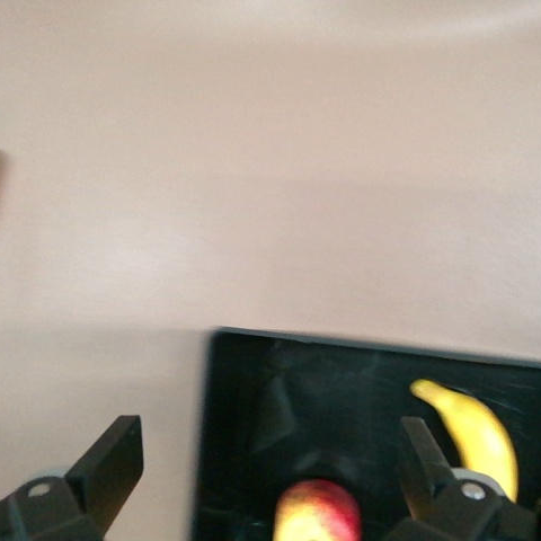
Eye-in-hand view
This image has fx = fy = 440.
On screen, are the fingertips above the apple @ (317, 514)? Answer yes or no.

yes

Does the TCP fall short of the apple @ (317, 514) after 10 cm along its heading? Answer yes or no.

yes

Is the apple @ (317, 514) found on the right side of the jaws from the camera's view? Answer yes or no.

yes

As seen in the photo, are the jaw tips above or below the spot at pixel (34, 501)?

above

